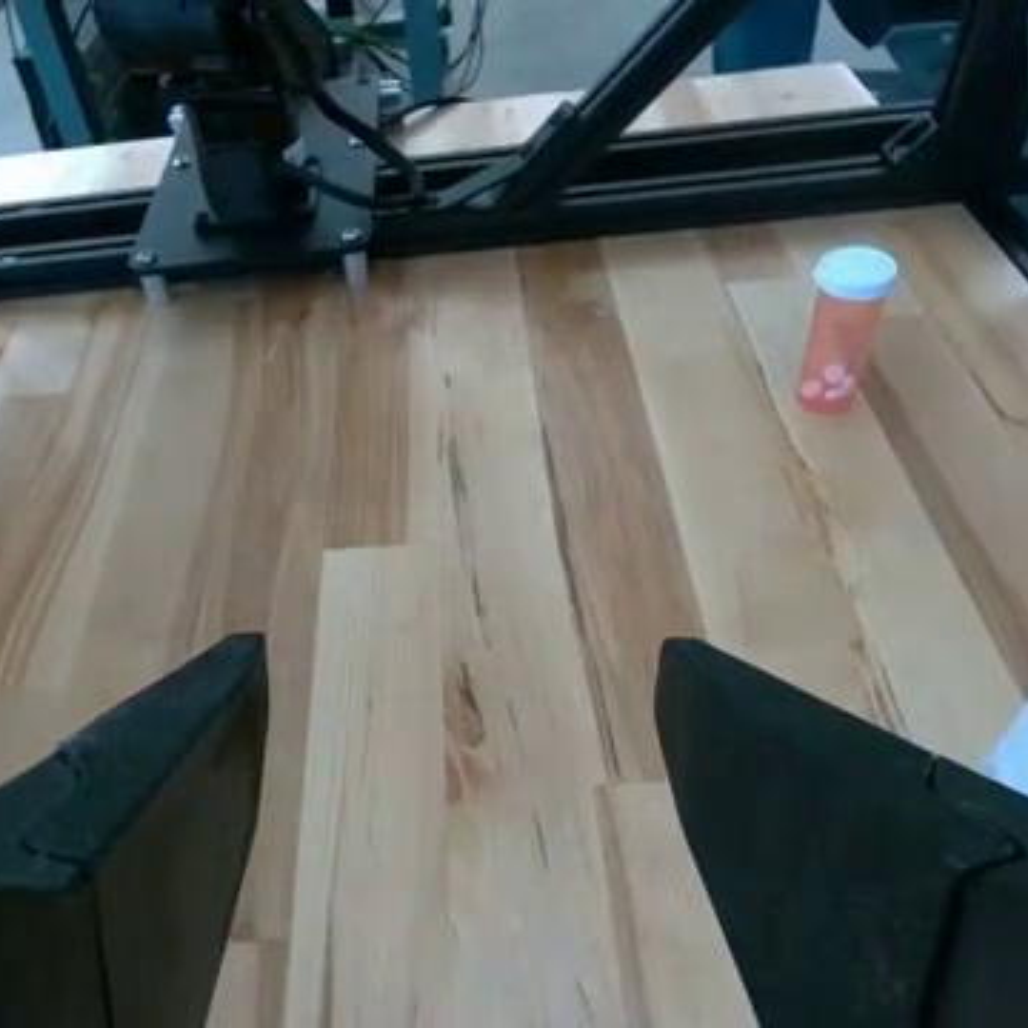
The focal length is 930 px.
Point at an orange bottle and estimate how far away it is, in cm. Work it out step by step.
Position in the image: (858, 269)
Edge pixels: (812, 408), (864, 245)
Size in pixels = √((864 − 812)² + (408 − 245)²) = 171 px
Real size ≈ 6.7 cm
Depth = focal length × real size / size in pixels = 930 × 6.7 / 171 = 36.4 cm
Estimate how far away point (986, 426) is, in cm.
36.6
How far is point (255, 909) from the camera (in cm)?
27.0
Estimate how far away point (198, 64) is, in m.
0.431
